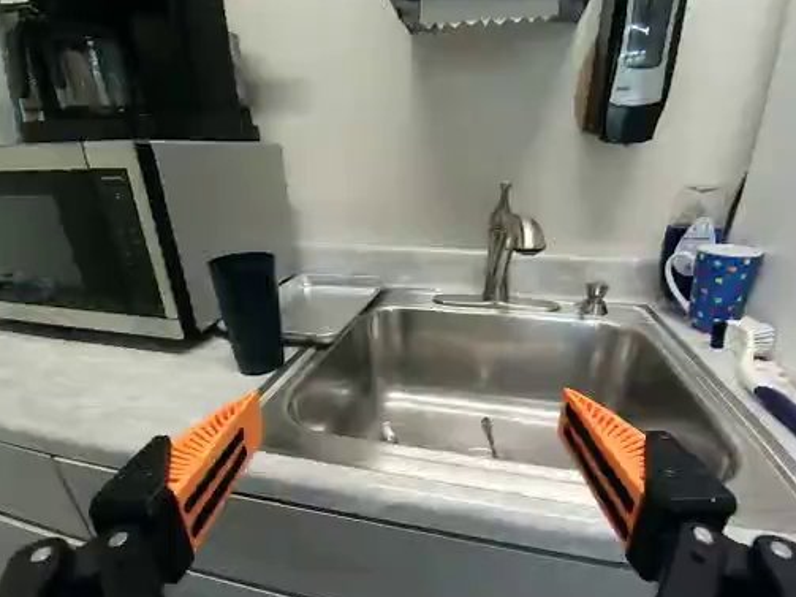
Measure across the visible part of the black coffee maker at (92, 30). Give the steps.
True size ≈ 32.9 cm
Edges: (8, 31), (226, 30)
Apparent size = sqrt((226 - 8)^2 + (31 - 30)^2) = 218 px
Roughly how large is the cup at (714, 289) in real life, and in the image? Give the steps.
True size ≈ 12.7 cm
Edges: (714, 244), (714, 320)
Apparent size = 320 - 244 = 76 px
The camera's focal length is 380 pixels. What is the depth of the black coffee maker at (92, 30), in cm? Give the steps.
Depth = focal length * true size / apparent size = 380 * 32.9 / 218 = 57.3 cm
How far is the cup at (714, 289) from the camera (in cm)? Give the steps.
Depth = focal length * true size / apparent size = 380 * 12.7 / 76 = 63.5 cm
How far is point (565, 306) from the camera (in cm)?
77.4
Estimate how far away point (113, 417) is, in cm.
46.6
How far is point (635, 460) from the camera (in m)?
0.13
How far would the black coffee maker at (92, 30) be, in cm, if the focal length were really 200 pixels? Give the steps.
Depth = focal length * true size / apparent size = 200 * 32.9 / 218 = 30.2 cm
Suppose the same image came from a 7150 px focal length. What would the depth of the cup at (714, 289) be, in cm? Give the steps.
Depth = focal length * true size / apparent size = 7150 * 12.7 / 76 = 1194.8 cm
